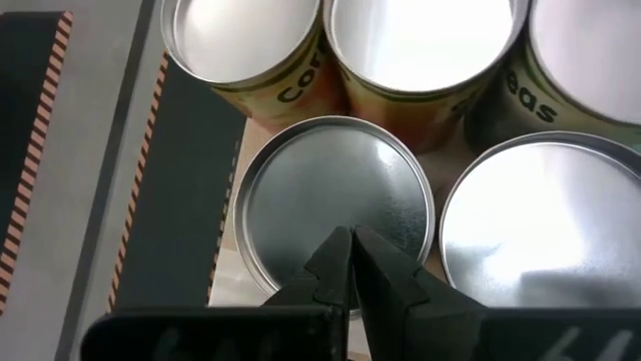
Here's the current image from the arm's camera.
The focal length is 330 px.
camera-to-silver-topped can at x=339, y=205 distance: 16 cm
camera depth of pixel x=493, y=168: 13 cm
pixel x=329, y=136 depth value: 16 cm
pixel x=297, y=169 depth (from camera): 16 cm
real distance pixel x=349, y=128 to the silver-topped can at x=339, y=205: 4 cm
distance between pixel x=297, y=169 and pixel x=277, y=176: 1 cm
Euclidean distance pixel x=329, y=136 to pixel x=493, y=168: 7 cm
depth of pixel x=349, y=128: 16 cm
